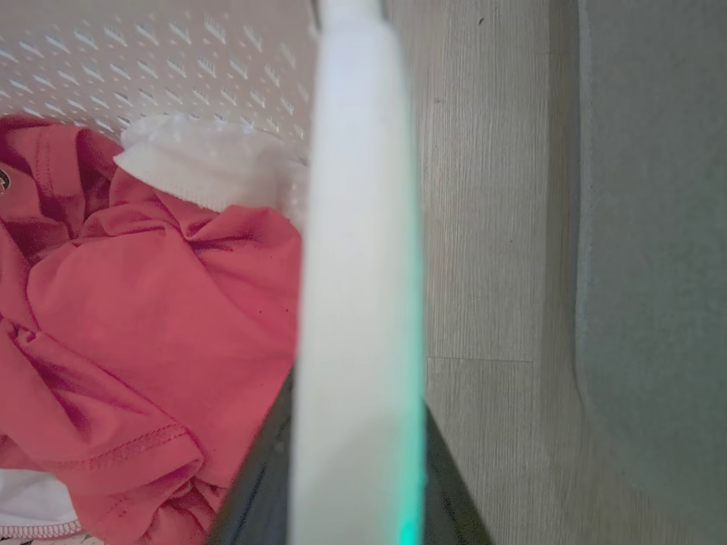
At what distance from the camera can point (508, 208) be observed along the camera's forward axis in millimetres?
392

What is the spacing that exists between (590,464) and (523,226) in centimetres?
24.0

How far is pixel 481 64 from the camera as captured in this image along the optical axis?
40.7 centimetres

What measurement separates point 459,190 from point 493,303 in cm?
12.3

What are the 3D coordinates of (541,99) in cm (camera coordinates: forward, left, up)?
(39.7, -18.7, 18.2)

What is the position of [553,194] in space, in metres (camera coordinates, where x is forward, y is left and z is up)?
(0.387, -0.192, 0.079)

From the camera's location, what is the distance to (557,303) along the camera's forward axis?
379 millimetres

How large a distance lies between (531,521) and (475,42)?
0.497m

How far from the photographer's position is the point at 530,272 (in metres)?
0.383

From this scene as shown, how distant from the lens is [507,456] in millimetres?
372

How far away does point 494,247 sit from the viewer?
0.389 meters

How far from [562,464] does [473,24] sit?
467 millimetres

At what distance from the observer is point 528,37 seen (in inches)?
15.94

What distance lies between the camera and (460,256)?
0.392m

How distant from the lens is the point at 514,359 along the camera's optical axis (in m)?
0.380

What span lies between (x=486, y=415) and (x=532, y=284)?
0.452 ft

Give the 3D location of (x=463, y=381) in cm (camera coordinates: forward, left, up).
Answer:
(38.3, -10.0, -10.9)

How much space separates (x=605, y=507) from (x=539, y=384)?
12.9 cm
